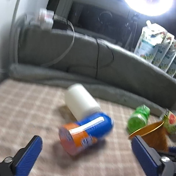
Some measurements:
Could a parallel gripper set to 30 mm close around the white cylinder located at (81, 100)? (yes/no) No.
